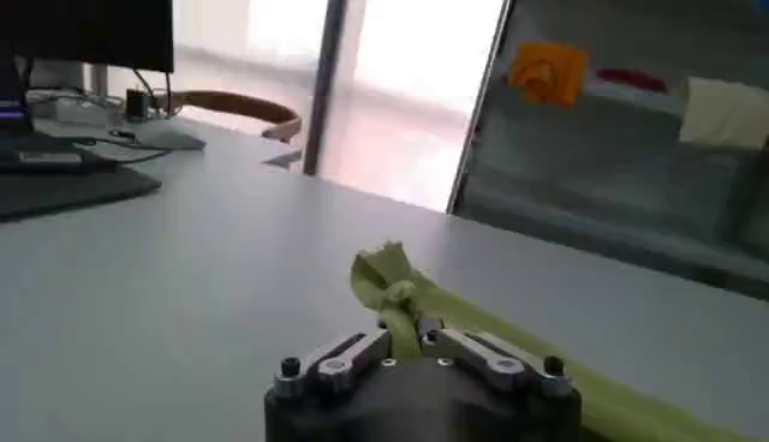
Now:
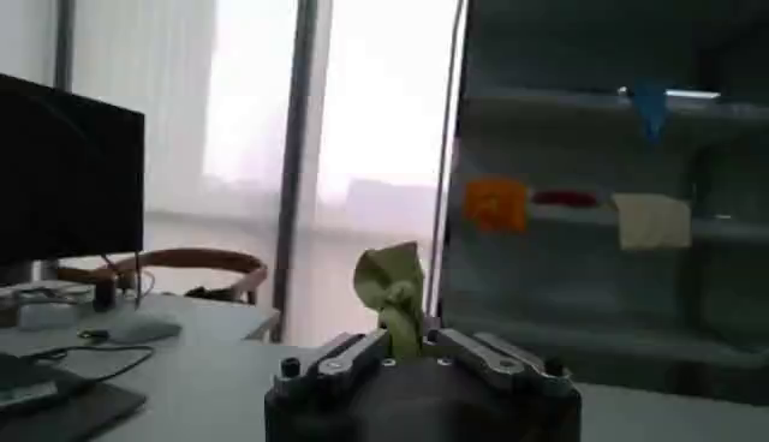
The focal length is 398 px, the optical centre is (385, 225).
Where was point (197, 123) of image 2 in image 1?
out of view
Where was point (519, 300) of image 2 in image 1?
[551, 187]
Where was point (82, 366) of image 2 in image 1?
[107, 152]
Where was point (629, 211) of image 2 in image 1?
[701, 101]
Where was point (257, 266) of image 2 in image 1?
[292, 118]
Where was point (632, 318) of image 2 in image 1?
[666, 222]
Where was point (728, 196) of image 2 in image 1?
out of view
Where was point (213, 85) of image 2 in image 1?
out of view
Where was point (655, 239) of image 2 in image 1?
[722, 135]
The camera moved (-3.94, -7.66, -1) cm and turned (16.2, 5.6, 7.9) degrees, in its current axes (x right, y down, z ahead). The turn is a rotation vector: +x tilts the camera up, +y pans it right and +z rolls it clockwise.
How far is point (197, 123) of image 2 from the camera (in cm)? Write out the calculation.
Same point in image 1: out of view, so can't triangulate
Estimated depth ≈ 190.8 cm
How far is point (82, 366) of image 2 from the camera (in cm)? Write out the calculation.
Same point in image 1: (107, 152)
Lens distortion: small
Without the rotation = (107, 152) rotated by (-16.2, -5.6, -7.9) degrees = (44, 309)
Shift in y = 309 − 366 = -57 px
Pixels from centre = 309 − 225 = 84 px
Depth = (focal length × move down − pixels from centre × move ahead) / shift = (398 × (-7.66) − 84 × (-1)) / (-57) = (-3048.68 − (-84)) / (-57) = -2964.68 / (-57) = 52.0 cm
